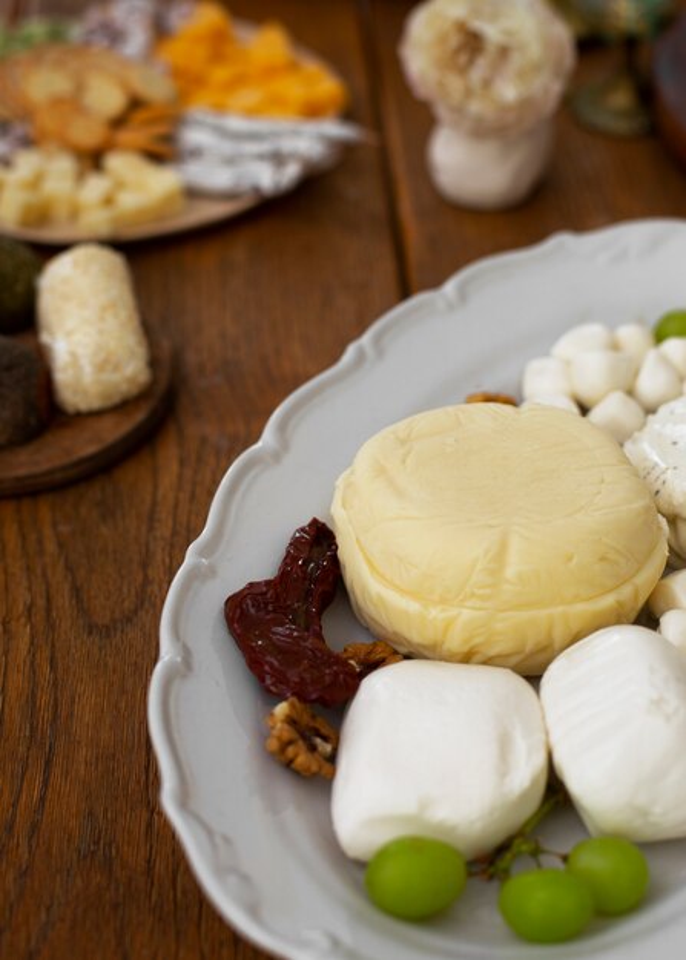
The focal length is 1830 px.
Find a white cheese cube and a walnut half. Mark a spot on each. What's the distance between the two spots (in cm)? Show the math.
White cheese cube: at (438, 758), depth: about 49.6 cm
Walnut half: at (301, 739), depth: about 51.7 cm
Offset across the image: about 3.7 cm
Depth offset = 51.7 - 49.6 = 2.1 cm
Straight-line distance = sqrt(offset across the image^2 + depth offset^2) = sqrt(3.7^2 + 2.1^2) = 4.3 cm
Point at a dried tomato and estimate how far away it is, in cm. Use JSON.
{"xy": [293, 623], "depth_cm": 55.1}
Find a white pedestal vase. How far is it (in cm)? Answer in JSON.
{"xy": [488, 164], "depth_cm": 80.5}
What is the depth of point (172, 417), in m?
0.705
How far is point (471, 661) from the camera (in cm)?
53.9
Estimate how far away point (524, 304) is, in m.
0.709
